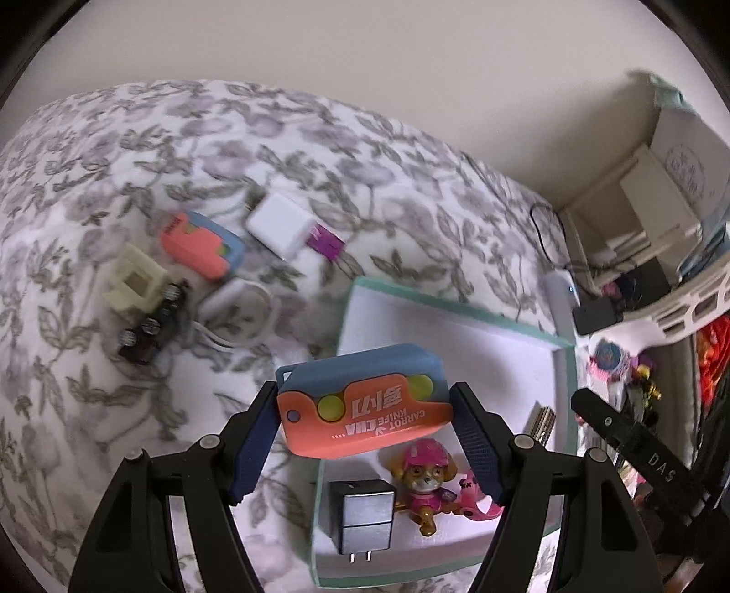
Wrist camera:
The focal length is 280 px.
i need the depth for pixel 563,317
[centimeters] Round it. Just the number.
31
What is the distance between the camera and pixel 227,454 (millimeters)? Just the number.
69
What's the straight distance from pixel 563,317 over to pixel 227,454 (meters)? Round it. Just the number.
0.40
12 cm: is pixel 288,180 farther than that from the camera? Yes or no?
Yes
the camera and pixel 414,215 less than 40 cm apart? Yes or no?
Yes
